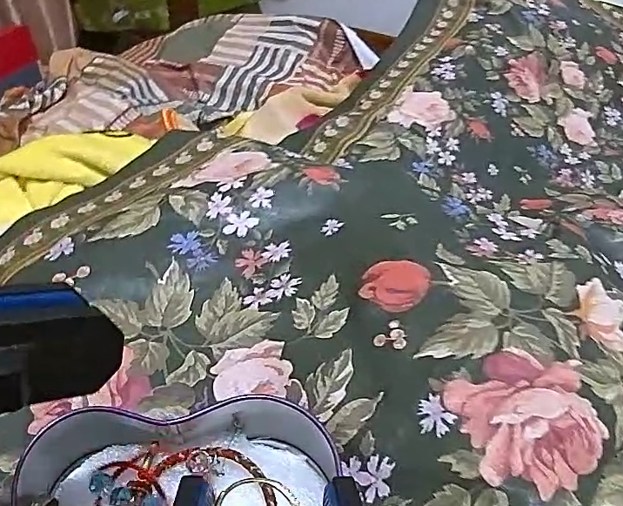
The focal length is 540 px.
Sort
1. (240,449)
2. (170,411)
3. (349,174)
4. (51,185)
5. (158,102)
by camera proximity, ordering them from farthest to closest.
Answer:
1. (158,102)
2. (51,185)
3. (349,174)
4. (170,411)
5. (240,449)

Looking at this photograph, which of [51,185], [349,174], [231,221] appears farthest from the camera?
[51,185]

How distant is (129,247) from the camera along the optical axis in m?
0.246

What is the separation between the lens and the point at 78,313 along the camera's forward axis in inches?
3.76

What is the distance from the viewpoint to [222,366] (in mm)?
211

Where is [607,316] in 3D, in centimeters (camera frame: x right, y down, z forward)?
(13.1, 2.2, 21.1)

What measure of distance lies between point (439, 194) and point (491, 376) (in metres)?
0.124

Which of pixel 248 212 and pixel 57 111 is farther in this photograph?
pixel 57 111

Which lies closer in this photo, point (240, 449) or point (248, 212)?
point (240, 449)

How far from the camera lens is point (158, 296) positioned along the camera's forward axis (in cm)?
23.3

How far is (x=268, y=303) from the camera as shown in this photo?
0.230 meters

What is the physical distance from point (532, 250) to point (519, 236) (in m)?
0.023

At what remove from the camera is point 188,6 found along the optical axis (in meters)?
1.118

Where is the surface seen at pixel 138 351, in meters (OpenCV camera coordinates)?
(-0.071, 0.039, 0.209)

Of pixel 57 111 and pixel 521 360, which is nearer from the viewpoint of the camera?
pixel 521 360

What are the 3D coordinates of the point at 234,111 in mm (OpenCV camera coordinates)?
(-122, -238, 868)

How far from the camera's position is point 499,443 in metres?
0.164

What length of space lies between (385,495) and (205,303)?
114mm

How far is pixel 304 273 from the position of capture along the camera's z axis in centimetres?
24.0

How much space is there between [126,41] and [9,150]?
39.52 inches

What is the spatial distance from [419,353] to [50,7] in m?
1.740

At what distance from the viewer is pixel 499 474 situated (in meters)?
0.157

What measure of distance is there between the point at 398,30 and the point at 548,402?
1.524m
